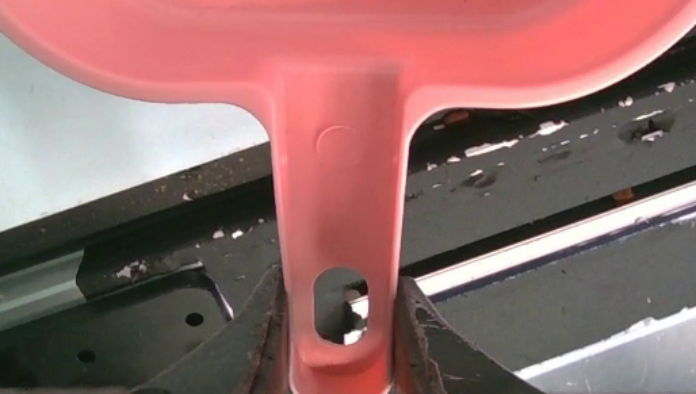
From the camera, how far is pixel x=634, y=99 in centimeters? It's about 21 cm away.
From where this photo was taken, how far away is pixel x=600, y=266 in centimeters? Somewhere near 25 cm.
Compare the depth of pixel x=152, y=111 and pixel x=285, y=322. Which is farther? Probably pixel x=152, y=111.
